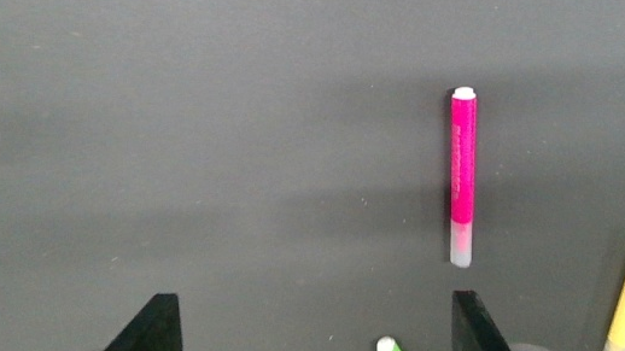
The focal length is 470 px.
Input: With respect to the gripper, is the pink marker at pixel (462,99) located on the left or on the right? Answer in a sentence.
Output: In this image, the pink marker at pixel (462,99) sits on the gripper's right.
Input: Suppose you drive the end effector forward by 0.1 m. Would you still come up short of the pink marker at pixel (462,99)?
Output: Yes.
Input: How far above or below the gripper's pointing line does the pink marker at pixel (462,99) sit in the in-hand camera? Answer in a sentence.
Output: The vertical component of the pink marker at pixel (462,99)'s offset from the gripper axis, in the wrist image, is 0.080 m up.
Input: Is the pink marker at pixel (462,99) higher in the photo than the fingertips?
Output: Yes.
